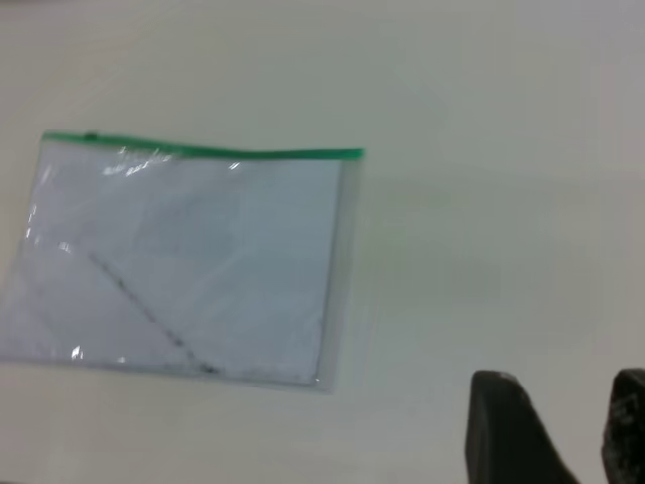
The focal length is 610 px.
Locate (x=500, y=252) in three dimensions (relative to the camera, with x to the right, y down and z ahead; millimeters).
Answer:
(150, 4, 505)

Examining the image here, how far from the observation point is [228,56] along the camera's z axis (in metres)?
0.623

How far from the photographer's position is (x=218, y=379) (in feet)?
1.618

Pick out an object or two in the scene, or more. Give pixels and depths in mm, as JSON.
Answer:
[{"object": "bag", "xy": [192, 262], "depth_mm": 539}, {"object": "zipper", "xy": [223, 151], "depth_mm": 567}]

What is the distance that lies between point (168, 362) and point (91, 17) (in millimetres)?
400

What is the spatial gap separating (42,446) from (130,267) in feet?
0.521

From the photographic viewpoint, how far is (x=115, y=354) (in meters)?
0.513

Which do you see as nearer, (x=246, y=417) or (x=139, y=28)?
(x=246, y=417)

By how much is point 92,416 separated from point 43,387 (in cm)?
5.2

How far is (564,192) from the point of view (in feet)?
1.696

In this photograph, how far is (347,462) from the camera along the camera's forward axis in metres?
0.451

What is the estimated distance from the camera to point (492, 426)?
0.100 meters

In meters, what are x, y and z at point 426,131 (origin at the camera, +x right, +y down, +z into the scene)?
(0.100, -0.106, 0.560)

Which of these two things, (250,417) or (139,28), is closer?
(250,417)

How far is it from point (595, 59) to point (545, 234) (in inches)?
7.30

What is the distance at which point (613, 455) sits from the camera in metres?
0.123

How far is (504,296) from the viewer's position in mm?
488
